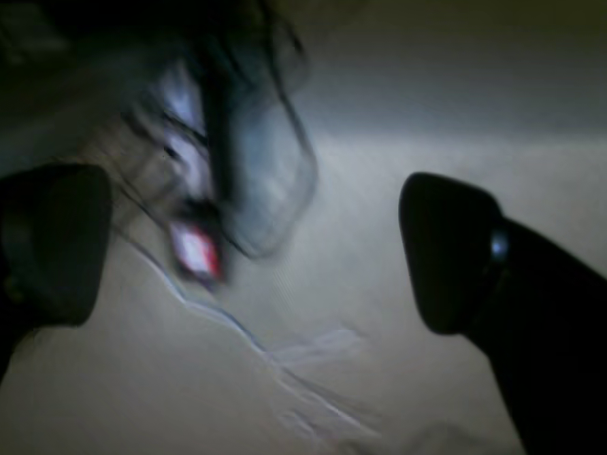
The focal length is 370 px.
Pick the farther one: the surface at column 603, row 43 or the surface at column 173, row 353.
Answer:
The surface at column 173, row 353
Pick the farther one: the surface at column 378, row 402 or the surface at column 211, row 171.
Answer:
The surface at column 378, row 402
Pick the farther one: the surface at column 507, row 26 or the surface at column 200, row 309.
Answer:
The surface at column 200, row 309
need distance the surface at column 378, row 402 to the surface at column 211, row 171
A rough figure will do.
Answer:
55 centimeters
